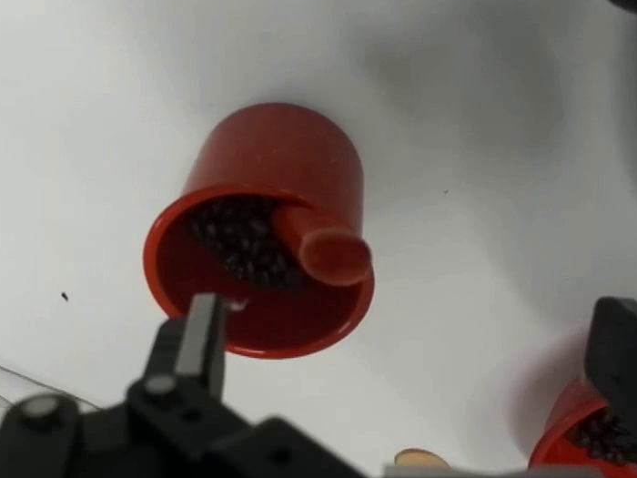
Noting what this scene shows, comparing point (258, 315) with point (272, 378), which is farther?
point (272, 378)

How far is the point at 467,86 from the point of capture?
0.978 feet

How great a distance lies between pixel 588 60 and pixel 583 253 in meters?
0.107

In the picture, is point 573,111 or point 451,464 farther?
point 451,464

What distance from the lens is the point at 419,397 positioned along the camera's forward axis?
43.3 centimetres

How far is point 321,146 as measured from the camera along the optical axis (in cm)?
28.2

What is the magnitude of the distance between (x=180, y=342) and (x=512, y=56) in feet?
0.699

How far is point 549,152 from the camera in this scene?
31.6 cm

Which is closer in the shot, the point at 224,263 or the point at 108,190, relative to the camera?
the point at 224,263

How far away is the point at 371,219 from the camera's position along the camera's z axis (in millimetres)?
348

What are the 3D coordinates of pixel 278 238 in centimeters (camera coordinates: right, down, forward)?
(-1.9, 0.0, 31.0)

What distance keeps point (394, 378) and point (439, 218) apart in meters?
0.126

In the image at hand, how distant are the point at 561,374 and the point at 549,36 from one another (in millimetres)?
214

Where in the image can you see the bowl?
(551,448)

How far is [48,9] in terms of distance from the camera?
0.288 metres

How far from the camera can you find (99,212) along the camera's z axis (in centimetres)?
35.8

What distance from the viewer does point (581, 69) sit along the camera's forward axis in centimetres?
29.0

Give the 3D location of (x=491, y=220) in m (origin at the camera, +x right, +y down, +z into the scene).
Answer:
(0.087, -0.009, 0.342)
